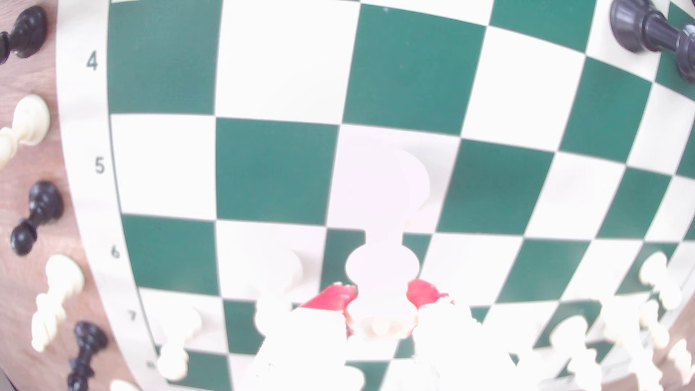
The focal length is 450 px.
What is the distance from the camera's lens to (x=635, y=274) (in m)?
0.194

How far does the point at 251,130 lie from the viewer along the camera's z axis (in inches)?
5.13

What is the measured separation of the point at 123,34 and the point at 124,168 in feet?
0.155

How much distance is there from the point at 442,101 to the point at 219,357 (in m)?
0.151

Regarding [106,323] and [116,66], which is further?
[106,323]

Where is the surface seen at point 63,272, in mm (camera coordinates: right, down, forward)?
(-127, 29, 144)

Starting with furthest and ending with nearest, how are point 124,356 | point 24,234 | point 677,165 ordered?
point 124,356 → point 677,165 → point 24,234

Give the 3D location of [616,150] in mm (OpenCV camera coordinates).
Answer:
(99, -21, 148)

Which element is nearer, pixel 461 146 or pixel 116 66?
pixel 116 66

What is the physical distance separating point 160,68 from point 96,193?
0.055 m

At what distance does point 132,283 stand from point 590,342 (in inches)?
9.65

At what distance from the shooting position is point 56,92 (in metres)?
0.111

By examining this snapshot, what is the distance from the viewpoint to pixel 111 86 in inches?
4.51

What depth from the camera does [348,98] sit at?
0.128 meters

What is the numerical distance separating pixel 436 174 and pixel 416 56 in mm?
41

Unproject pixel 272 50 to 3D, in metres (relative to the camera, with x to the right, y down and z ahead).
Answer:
(-0.026, -0.043, 0.117)

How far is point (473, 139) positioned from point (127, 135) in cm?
11.3

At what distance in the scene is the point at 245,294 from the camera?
168 millimetres

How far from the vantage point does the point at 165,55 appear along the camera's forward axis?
0.113 m

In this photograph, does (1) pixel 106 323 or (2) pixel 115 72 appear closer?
(2) pixel 115 72

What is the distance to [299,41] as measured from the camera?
11.7 centimetres

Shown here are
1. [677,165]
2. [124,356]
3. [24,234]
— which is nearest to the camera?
[24,234]

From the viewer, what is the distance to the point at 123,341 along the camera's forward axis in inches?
7.10
